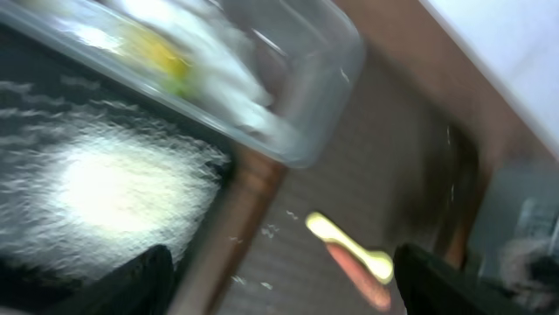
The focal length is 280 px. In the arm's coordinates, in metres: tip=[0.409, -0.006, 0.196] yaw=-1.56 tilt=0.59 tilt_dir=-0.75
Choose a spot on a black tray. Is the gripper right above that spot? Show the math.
Black tray: pixel (31, 64)
Where the gripper would land: (194, 184)
Error right in the picture ≈ -0.122 m
Error up in the picture ≈ 0.100 m
Picture right, in the arm's axes = (cos(yaw), sin(yaw)) = (cos(-1.56), sin(-1.56)) = (0.011, -1.000)
Picture up, in the arm's axes = (-sin(yaw), cos(yaw)) = (1.000, 0.011)
Move = error right * picture right + error up * picture up = -0.122 * (0.011, -1.000) + 0.100 * (1.000, 0.011) = (0.099, 0.123) m
New position = tip + move = (0.409, -0.006) + (0.099, 0.123) = (0.508, 0.117) m
Length of the move = sqrt(0.099^2 + 0.123^2) = 0.158 m
Lined up (within 0.02 m)? 0.158 >= 0.02, so no
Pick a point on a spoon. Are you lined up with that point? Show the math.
Spoon: pixel (376, 259)
Where the gripper would land: (194, 184)
Error right in the picture ≈ 0.226 m
Error up in the picture ≈ -0.108 m
Picture right, in the arm's axes = (cos(yaw), sin(yaw)) = (cos(-1.56), sin(-1.56)) = (0.011, -1.000)
Picture up, in the arm's axes = (-sin(yaw), cos(yaw)) = (1.000, 0.011)
Move = error right * picture right + error up * picture up = 0.226 * (0.011, -1.000) + (-0.108) * (1.000, 0.011) = (-0.106, -0.227) m
New position = tip + move = (0.409, -0.006) + (-0.106, -0.227) = (0.303, -0.233) m
Length of the move = sqrt((-0.106)^2 + (-0.227)^2) = 0.251 m
Lined up (within 0.02 m)? 0.251 >= 0.02, so no
